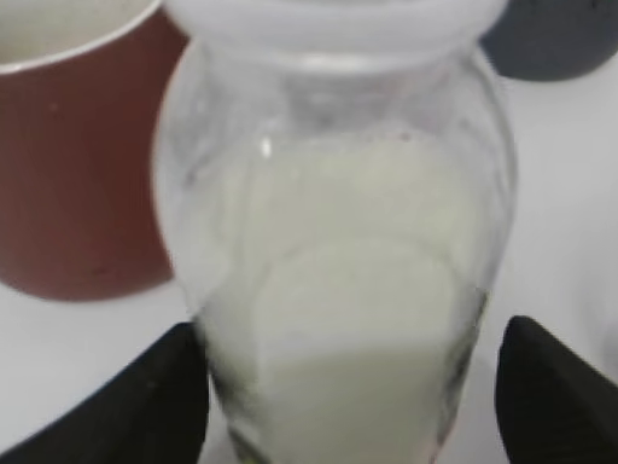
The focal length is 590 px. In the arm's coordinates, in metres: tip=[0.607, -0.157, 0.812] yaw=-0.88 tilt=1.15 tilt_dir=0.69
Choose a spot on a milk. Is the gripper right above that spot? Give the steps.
Milk: pixel (336, 329)
Spot straight below the gripper: (355, 456)
Offset right in the picture: about -0.004 m
Offset up in the picture: about -0.014 m (measured in the arm's xy plane; from this camera angle, the point appears above the landing spot)
Picture right, in the arm's axes = (cos(yaw), sin(yaw)) = (cos(-0.88), sin(-0.88)) = (0.637, -0.771)
Picture up, in the arm's axes = (-sin(yaw), cos(yaw)) = (0.771, 0.637)
Move = offset right * picture right + offset up * picture up = -0.004 * (0.637, -0.771) + (-0.014) * (0.771, 0.637) = (-0.013, -0.006) m
Goal = tip + move = (0.607, -0.157) + (-0.013, -0.006) = (0.594, -0.163) m
Distance to move = sqrt((-0.013)^2 + (-0.006)^2) = 0.014 m
Lined up (within 0.02 m)? 0.014 < 0.02, so yes
